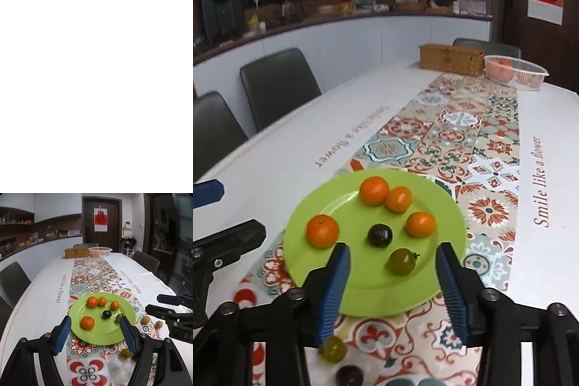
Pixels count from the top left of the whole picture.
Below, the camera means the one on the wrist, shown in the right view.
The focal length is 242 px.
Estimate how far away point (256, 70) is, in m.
0.853
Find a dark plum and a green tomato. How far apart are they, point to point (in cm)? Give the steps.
Dark plum: pixel (379, 235), depth ~ 26.5 cm
Green tomato: pixel (401, 261), depth ~ 23.6 cm
Offset in the image plane ~ 3.2 cm
Depth offset = 26.5 - 23.6 = 2.9 cm
Distance = sqrt(offset in the image plane**2 + depth offset**2) = sqrt(3.2**2 + 2.9**2) = 4.3 cm
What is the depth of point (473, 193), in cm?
34.5
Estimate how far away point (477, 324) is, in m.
0.069
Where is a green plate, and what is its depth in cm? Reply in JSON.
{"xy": [373, 300], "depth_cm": 21.3}
